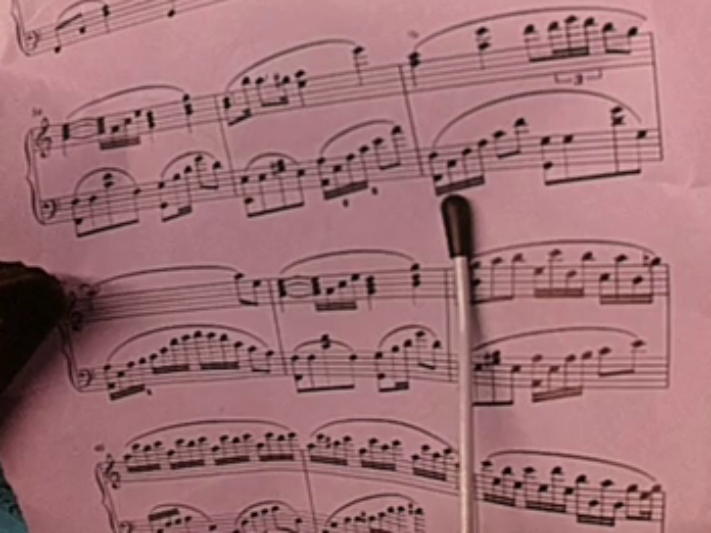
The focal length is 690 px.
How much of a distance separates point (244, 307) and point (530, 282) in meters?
0.068

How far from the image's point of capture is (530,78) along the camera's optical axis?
12.9 centimetres

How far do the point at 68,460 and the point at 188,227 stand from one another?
0.083 meters

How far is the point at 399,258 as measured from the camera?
5.86 inches

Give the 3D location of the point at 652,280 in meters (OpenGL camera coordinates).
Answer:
(0.057, -0.003, -0.124)

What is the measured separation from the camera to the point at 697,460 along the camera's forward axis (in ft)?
0.403

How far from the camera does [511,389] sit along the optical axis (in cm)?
14.0

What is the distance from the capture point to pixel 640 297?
12.6 centimetres

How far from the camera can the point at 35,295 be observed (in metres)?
0.157

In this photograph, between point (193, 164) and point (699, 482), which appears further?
point (193, 164)

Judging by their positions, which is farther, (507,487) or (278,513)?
(278,513)

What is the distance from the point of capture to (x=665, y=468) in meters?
0.126

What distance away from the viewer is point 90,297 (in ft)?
0.572

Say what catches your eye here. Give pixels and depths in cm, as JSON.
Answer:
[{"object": "lilac page", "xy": [360, 5], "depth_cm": 14.0}]

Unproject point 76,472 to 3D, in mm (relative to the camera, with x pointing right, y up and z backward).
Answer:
(-83, -61, -188)

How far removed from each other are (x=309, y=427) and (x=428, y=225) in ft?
0.192

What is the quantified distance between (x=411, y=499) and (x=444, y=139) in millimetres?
83

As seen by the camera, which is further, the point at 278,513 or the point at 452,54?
the point at 278,513
